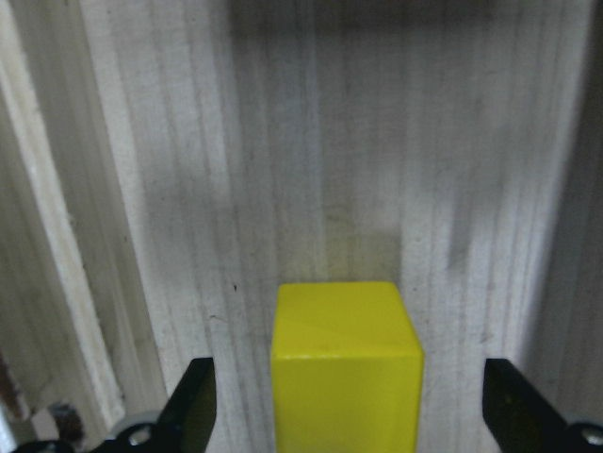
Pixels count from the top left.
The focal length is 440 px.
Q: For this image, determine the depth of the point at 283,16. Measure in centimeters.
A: 14.3 centimeters
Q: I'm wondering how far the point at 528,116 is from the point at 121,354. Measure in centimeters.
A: 17.5 centimeters
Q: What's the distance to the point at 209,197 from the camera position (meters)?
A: 0.162 meters
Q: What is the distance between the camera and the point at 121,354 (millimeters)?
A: 171 millimeters
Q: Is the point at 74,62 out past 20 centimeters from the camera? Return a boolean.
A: False
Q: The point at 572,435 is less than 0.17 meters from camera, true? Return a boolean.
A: True
